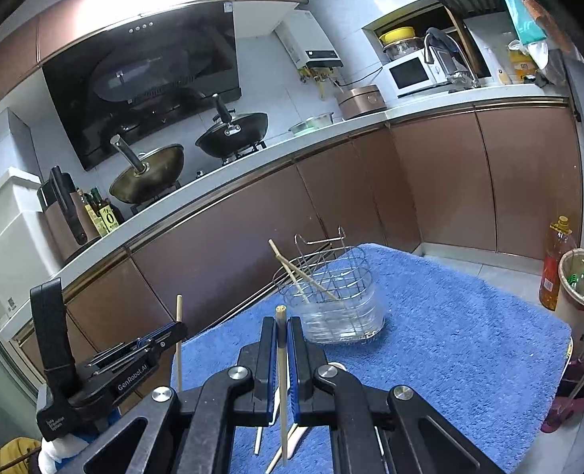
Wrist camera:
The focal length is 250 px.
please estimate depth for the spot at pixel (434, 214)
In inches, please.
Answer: 42.2
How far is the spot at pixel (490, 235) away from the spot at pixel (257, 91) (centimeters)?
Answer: 143.6
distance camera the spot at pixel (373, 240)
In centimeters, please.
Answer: 98.9
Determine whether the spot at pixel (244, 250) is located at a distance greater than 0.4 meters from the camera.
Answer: yep
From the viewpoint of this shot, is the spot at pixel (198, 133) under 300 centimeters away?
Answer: yep
